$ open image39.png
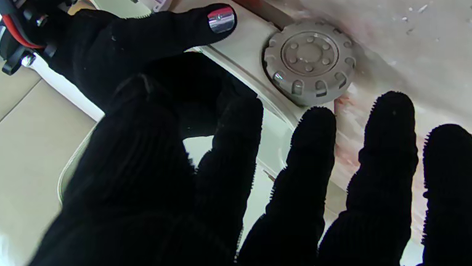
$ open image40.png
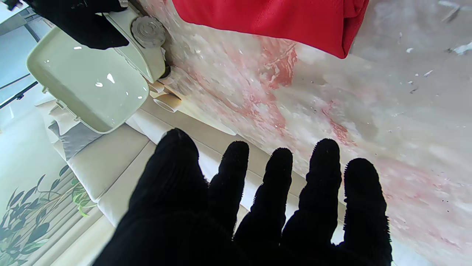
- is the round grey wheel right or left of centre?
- left
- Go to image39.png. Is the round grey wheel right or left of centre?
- right
